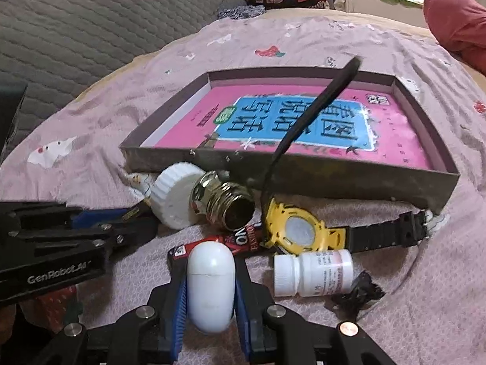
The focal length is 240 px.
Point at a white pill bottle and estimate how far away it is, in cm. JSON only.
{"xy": [311, 272], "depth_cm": 12.0}
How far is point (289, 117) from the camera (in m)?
0.243
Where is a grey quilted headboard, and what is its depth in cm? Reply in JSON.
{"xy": [57, 32], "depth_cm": 48.0}
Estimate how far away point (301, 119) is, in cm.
8.3
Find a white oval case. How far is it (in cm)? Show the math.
Pixel: (210, 287)
Opposite edges: (187, 285), (235, 285)
Apparent span = 235 - 187 = 48 px
Real span ~ 2.1 cm
Depth = focal length * real span / apparent span = 240 * 2.1 / 48 = 10.5 cm
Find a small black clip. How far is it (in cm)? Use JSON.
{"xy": [356, 291], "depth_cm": 11.1}
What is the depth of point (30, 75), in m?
0.456
